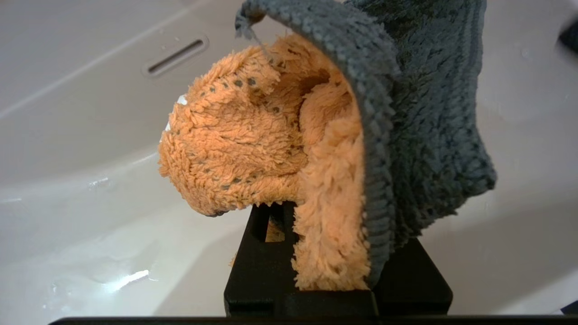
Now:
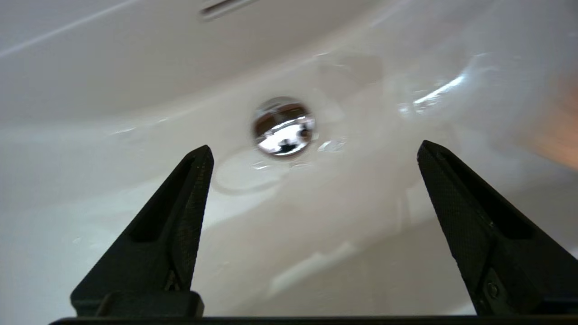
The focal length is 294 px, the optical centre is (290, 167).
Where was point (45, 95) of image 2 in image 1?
[36, 155]
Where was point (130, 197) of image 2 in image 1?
[114, 243]
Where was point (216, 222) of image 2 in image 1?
[193, 263]
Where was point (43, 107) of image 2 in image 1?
[35, 166]
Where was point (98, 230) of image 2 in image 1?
[86, 276]
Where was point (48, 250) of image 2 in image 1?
[40, 299]
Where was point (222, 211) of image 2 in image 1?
[198, 252]
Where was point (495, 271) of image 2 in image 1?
on the gripper
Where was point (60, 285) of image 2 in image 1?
out of view
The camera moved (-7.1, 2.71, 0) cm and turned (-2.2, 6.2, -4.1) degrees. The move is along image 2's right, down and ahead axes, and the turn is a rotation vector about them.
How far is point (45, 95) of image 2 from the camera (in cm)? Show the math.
Same point in image 1: (36, 155)
Lens distortion: small
Corrected for the turn = (36, 155) rotated by (2.2, -6.2, 4.1) degrees = (-24, 120)
Parallax in x = -24 − 45 = -69 px
Pixels from centre = -24 − 290 = -314 px
Depth = (focal length × move right − pixels from centre × move ahead) ÷ parallax = (294 × (-7.1) − (-314) × 0) ÷ (-69) = (-2087.4 − 0) ÷ (-69) = -2087.4 ÷ (-69) = 30.3 cm
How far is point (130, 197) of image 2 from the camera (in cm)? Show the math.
Same point in image 1: (114, 243)
Lens distortion: small
Corrected for the turn = (114, 243) rotated by (2.2, -6.2, 4.1) degrees = (64, 222)
Parallax in x = 64 − 130 = -66 px
Pixels from centre = 64 − 290 = -226 px
Depth = (focal length × move right − pixels from centre × move ahead) ÷ parallax = (294 × (-7.1) − (-226) × 0) ÷ (-66) = (-2087.4 − 0) ÷ (-66) = -2087.4 ÷ (-66) = 31.6 cm
